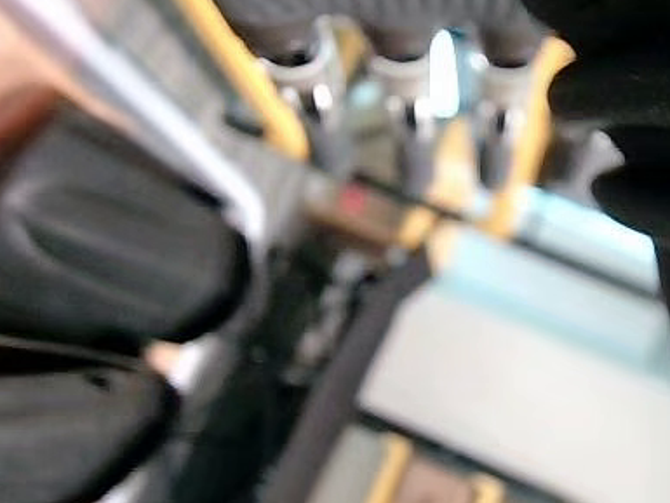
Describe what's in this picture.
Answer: A very blurry close-up with dark rounded fingers at the sides and a cluttered mix of yellow strips, pale flat panels and shiny grey parts between them.
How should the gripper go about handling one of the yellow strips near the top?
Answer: Get a sharper view first, then grip it lightly and move slowly so nothing next to it gets knocked.
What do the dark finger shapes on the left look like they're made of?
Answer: They look like black rubber or molded plastic, though the blur makes it hard to be certain.
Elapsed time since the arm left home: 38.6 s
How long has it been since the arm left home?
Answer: 38.6 s
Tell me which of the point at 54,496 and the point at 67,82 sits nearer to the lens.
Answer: the point at 67,82
